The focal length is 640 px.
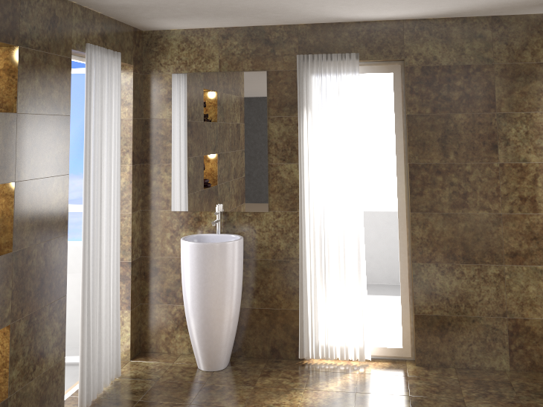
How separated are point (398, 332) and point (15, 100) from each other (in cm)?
381

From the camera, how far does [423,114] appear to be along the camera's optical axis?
4.74m

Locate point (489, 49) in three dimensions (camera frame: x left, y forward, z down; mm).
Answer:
(-1601, 4596, -1109)

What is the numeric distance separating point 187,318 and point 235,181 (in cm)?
103

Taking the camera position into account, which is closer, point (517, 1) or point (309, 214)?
point (517, 1)

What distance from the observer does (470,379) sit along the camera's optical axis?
4705 mm

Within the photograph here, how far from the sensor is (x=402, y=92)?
15.9ft

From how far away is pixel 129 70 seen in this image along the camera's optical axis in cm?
488

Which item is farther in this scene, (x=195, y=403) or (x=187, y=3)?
(x=195, y=403)

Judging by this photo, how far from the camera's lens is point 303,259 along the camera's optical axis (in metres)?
4.97

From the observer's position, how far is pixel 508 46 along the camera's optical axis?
457cm

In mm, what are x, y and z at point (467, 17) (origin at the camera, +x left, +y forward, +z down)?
(-1455, 4597, -1354)

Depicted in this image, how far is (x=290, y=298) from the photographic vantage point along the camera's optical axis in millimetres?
5061

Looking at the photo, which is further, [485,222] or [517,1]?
[485,222]

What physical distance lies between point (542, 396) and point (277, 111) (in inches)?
100

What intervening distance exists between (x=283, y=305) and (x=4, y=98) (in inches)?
103

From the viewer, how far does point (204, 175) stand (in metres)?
5.07

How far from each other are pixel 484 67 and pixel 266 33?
1649 mm

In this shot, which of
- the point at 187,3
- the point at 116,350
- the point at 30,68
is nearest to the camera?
the point at 30,68

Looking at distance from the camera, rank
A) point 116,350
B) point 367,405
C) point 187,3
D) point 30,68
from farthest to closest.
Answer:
point 116,350 > point 367,405 > point 187,3 > point 30,68

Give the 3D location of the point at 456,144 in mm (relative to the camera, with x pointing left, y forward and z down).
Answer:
(-1347, 4719, -426)

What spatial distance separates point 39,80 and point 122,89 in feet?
4.50

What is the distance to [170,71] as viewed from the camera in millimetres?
5035
